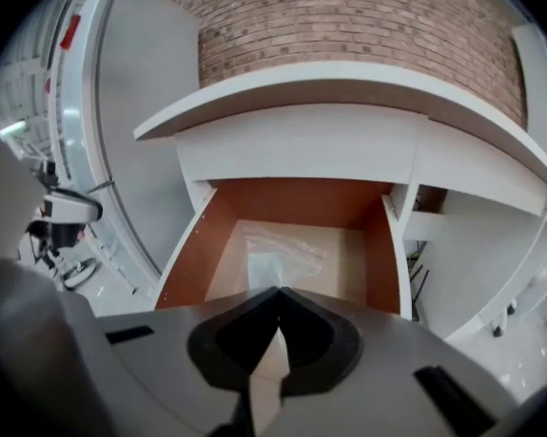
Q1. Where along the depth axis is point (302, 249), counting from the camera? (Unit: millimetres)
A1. 267 millimetres

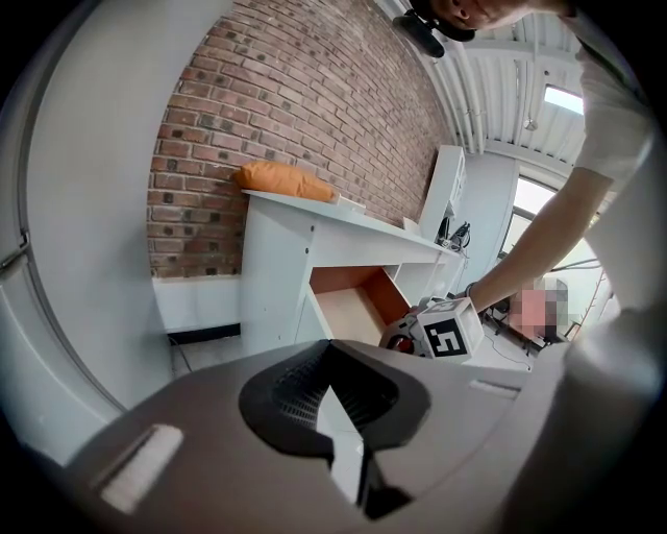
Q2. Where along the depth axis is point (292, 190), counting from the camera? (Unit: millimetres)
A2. 534 millimetres

